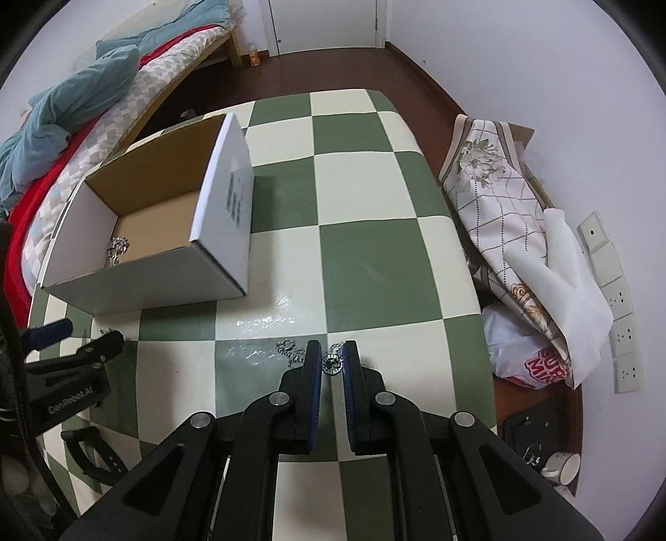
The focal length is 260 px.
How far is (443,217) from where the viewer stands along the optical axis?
0.187 m

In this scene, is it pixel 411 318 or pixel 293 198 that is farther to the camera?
pixel 293 198

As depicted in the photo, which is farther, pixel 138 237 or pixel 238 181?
pixel 138 237

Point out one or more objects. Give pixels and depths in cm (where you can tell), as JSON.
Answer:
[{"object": "small round silver pendant", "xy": [332, 364], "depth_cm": 14.9}, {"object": "bed", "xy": [137, 96]}]

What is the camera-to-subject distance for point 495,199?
459 millimetres

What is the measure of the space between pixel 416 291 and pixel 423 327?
0.025 meters

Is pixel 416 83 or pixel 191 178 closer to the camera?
pixel 191 178

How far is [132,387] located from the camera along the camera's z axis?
0.144 m

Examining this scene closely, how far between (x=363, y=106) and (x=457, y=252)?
216 mm

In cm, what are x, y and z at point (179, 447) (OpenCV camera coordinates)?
(-4.0, 4.3, 4.9)

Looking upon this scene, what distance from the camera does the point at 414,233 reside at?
0.182 metres

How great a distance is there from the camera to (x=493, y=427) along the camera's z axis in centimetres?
12.6

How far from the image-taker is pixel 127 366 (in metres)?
0.151

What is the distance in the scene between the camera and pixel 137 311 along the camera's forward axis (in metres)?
0.169

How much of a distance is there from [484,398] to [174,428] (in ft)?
0.697

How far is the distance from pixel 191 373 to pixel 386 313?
0.138 meters

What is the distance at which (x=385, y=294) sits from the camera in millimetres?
165

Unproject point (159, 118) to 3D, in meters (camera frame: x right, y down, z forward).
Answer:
(-1.132, -1.082, 1.138)
